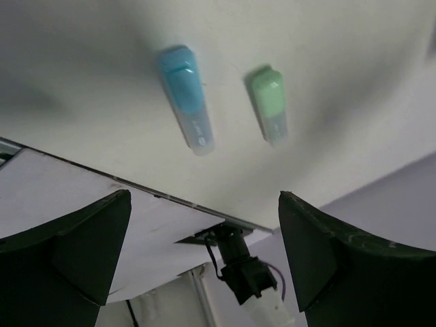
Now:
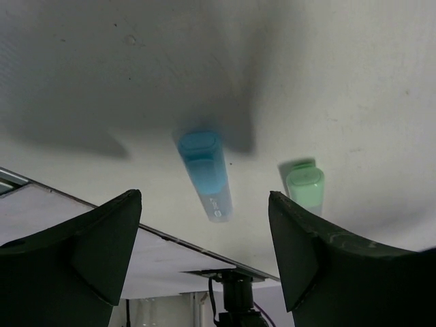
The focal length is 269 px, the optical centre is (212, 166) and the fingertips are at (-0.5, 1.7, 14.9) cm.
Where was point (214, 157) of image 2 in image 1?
[192, 68]
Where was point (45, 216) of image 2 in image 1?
[41, 190]
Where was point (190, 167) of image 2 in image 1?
[171, 83]
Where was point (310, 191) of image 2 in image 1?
[273, 94]
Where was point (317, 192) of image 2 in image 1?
[279, 94]
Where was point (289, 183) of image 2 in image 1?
[255, 88]
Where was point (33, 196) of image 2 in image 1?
[27, 165]
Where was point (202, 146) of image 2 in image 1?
[180, 60]
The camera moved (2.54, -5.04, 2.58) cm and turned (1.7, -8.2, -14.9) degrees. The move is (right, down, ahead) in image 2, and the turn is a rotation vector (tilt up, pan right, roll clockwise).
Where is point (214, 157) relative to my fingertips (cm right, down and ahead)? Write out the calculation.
Same point in image 1: (192, 68)
Lens distortion: small
Without the rotation = (192, 68) rotated by (-1.7, 8.2, 14.9) degrees = (255, 79)
Shift in y = 79 − 157 = -78 px
Pixels from centre = 79 − 166 = -87 px
Depth = (focal length × move down − pixels from centre × move ahead) ÷ shift = (269 × (-5.04) − (-87) × 2.58) ÷ (-78) = (-1355.76 − (-224.46)) ÷ (-78) = -1131.3 ÷ (-78) = 14.5 cm
Right of the camera = (x − centre x) × depth ÷ focal length = (214 − 212) × 14.5 ÷ 269 = 0.1 cm
Down from the camera = (y − centre y) × depth ÷ focal length = (157 − 166) × 14.5 ÷ 269 = -0.5 cm
From the fingertips = (right, down, depth) − fingertips = (0.1, -0.5, 14.5) − (-0.5, 1.7, 14.9) = (0.6, -2.2, -0.4) cm
Between the fingers? maybe
